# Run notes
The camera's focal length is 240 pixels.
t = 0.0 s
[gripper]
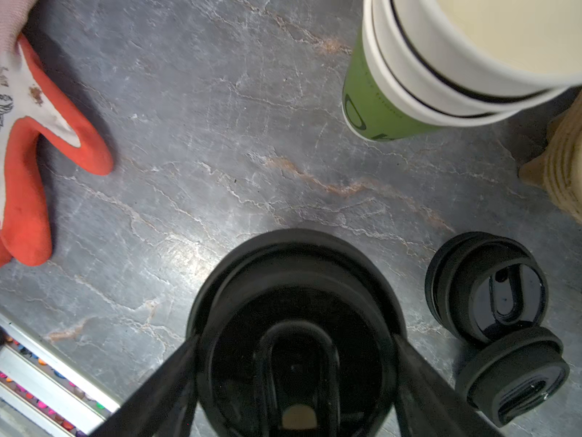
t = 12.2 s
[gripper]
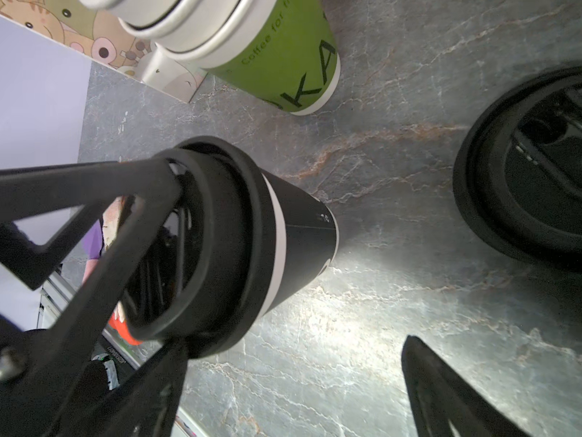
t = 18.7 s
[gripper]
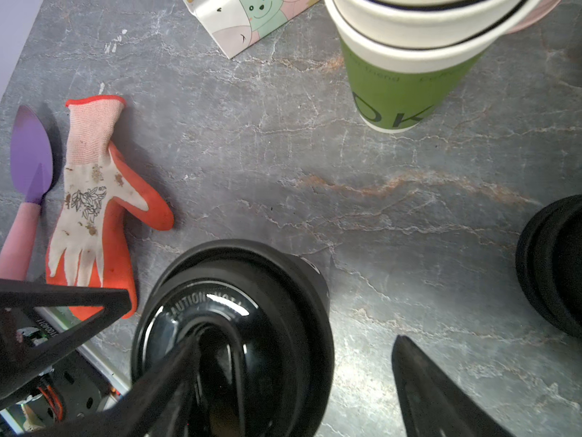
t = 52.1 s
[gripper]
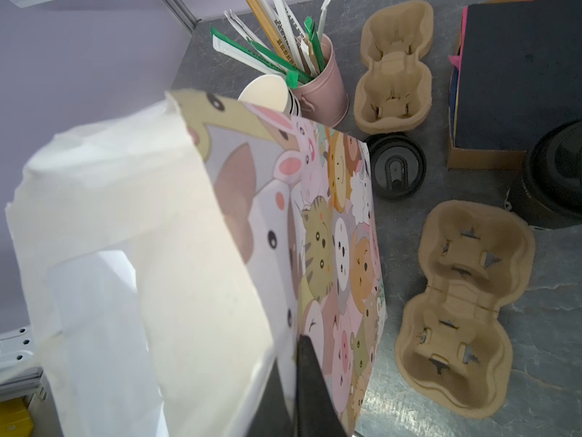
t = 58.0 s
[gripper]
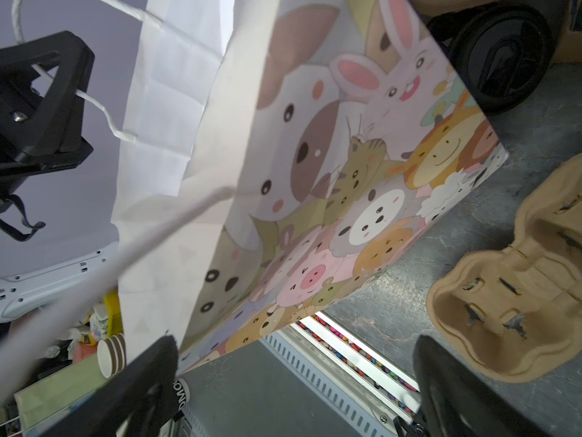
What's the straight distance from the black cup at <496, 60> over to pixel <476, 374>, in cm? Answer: approximately 30.9 centimetres
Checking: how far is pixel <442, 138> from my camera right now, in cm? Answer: approximately 14.7 centimetres
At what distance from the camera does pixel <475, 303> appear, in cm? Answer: approximately 27.7 centimetres
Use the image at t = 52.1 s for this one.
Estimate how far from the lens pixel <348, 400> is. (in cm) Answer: approximately 13.7 centimetres
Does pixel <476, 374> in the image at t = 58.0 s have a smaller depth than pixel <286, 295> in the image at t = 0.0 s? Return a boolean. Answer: false
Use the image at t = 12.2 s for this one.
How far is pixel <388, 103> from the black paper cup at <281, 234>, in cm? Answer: approximately 13.5 centimetres
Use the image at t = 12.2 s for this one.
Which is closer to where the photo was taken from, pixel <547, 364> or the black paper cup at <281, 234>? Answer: the black paper cup at <281, 234>
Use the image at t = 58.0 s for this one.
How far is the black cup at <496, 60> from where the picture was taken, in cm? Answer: approximately 21.5 centimetres
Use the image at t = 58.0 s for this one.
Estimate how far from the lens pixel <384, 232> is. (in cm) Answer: approximately 19.6 centimetres
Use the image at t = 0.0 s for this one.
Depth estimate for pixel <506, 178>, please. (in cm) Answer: approximately 21.3 centimetres
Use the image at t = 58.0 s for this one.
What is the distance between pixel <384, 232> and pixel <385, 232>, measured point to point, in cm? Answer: approximately 0.2 centimetres
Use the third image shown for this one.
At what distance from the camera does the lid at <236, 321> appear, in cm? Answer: approximately 8.5 centimetres
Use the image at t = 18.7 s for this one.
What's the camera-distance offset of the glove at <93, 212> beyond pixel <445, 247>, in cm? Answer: approximately 6.5 centimetres
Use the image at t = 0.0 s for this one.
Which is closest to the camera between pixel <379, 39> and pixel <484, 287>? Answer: pixel <379, 39>
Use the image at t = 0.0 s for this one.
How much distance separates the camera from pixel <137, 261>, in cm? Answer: approximately 21.4 centimetres
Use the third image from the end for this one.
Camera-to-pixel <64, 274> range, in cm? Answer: approximately 25.0 centimetres
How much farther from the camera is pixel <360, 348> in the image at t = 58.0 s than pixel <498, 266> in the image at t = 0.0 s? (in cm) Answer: 18.8 centimetres
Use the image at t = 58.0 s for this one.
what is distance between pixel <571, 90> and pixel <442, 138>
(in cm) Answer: approximately 19.3 centimetres
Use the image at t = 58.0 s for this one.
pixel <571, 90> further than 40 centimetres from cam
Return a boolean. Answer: false
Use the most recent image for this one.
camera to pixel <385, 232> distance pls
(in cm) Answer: approximately 19.7 centimetres
